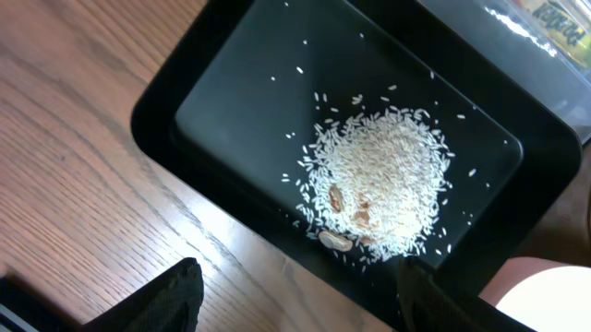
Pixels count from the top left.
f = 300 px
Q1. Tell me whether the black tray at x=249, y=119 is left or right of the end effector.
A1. The black tray at x=249, y=119? left.

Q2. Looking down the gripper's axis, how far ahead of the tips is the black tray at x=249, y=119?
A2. 0.156 m more.

